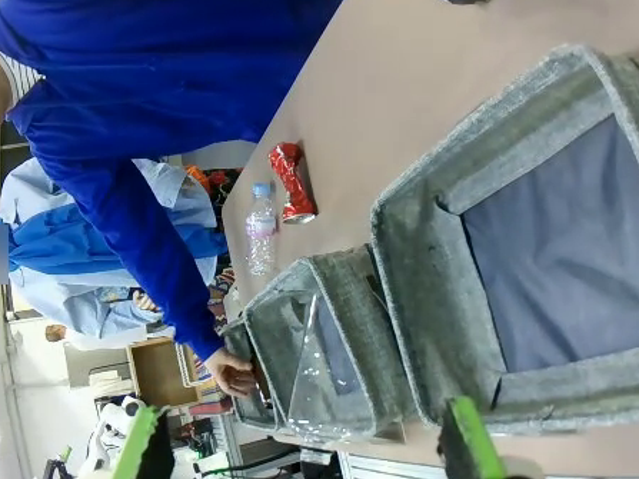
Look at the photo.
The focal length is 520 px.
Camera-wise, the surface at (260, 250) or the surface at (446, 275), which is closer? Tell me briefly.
The surface at (446, 275), it seems.
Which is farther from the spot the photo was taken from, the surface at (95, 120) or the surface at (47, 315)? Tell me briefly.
That's the surface at (47, 315).
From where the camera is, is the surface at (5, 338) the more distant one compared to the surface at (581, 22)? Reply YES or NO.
YES.
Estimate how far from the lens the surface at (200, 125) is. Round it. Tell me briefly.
That's 90 cm.
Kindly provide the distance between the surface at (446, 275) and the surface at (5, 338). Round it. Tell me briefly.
Somewhere around 598 cm.
